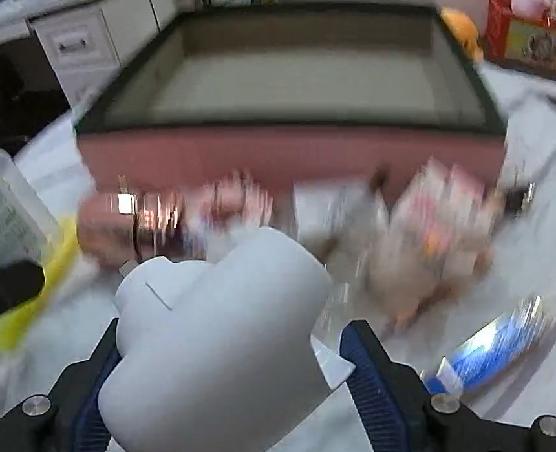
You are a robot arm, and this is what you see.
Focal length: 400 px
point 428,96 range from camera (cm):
31.9
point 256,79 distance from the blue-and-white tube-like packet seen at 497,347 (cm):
30.2
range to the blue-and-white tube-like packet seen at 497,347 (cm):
15.8
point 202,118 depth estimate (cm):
22.7
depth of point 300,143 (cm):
22.6
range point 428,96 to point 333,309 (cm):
22.3
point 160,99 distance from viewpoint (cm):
35.5
